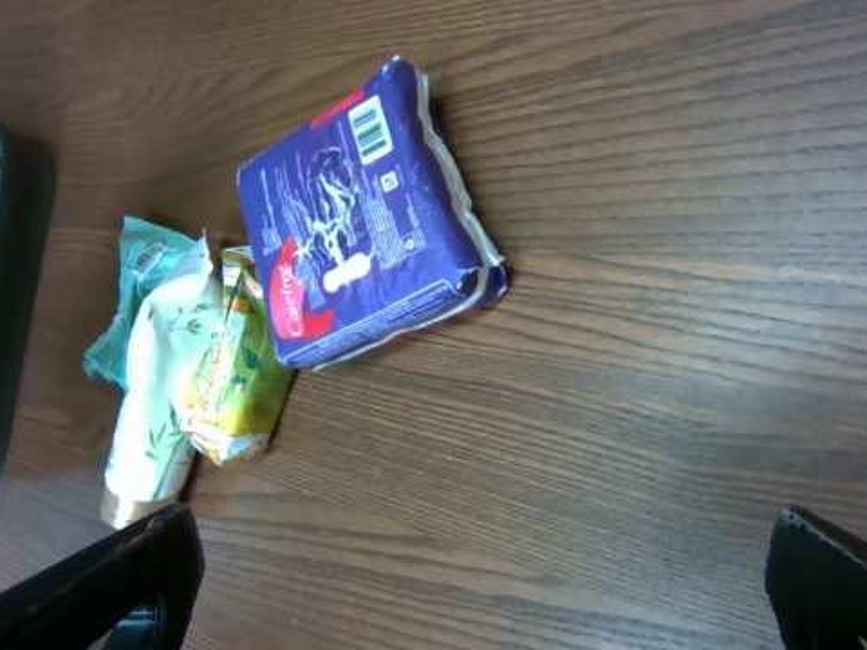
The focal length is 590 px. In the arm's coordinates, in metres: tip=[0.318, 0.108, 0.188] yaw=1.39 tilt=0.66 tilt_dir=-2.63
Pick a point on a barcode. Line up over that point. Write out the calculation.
Barcode: at (374, 132)
Spot straight below the gripper: (672, 421)
Offset right in the image ≈ -0.132 m
Offset up in the image ≈ 0.140 m
Image right, in the arm's axes = (cos(yaw), sin(yaw)) = (cos(1.39), sin(1.39)) = (0.180, 0.984)
Image up, in the arm's axes = (-sin(yaw), cos(yaw)) = (-0.984, 0.180)
Move = offset right * image right + offset up * image up = -0.132 * (0.180, 0.984) + 0.140 * (-0.984, 0.180) = (-0.162, -0.105) m
Target = tip + move = (0.318, 0.108) + (-0.162, -0.105) = (0.156, 0.003) m
Distance to move = sqrt((-0.162)^2 + (-0.105)^2) = 0.193 m
Lined up already (within 0.02 m)? 0.193 >= 0.02, so no
